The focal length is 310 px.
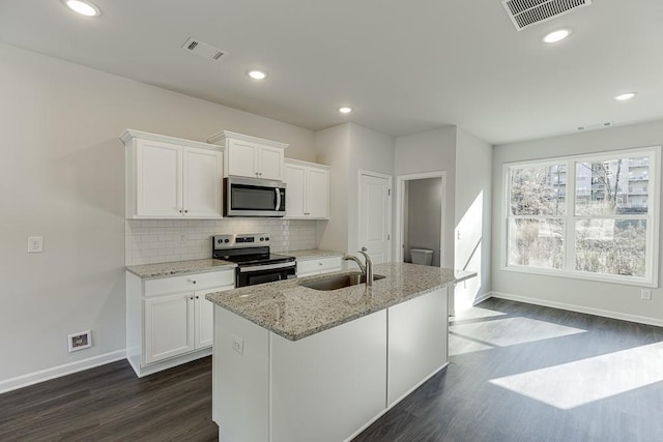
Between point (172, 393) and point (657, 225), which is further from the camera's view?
point (657, 225)

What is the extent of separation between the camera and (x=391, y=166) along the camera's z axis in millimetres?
5074

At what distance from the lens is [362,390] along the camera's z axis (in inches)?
78.8

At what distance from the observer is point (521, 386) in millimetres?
2570

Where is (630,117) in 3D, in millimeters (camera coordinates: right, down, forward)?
(3829, -1327, 3932)

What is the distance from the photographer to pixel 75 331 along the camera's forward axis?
274 centimetres

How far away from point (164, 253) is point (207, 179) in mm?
889

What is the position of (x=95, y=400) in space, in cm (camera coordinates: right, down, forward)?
(-179, 136, 233)

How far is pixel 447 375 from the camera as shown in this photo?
2.75 m

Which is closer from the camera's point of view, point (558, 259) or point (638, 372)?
point (638, 372)

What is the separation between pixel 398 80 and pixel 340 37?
92 centimetres

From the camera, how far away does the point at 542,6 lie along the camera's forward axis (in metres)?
1.90

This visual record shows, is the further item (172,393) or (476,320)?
(476,320)

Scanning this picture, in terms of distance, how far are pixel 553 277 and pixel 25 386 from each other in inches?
257

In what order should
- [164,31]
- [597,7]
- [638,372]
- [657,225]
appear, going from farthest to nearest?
[657,225], [638,372], [164,31], [597,7]

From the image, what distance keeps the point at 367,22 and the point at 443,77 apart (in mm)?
1155

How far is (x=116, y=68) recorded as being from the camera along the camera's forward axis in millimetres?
2809

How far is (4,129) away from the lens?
2436 mm

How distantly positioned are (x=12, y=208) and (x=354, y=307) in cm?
286

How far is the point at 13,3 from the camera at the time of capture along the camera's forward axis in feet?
6.49

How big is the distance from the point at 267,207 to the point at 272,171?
45cm

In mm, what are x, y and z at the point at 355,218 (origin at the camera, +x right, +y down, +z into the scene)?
(355, -30, 4473)

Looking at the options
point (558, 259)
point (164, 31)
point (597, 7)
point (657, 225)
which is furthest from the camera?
point (558, 259)
